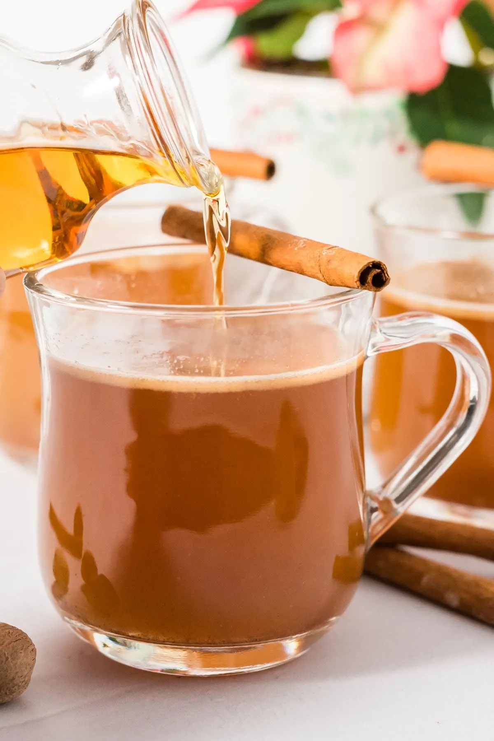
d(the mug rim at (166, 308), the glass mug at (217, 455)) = 35 millimetres
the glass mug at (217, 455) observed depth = 340 millimetres
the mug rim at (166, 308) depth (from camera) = 335 millimetres
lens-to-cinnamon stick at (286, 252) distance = 374 millimetres
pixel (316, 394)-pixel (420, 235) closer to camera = pixel (316, 394)
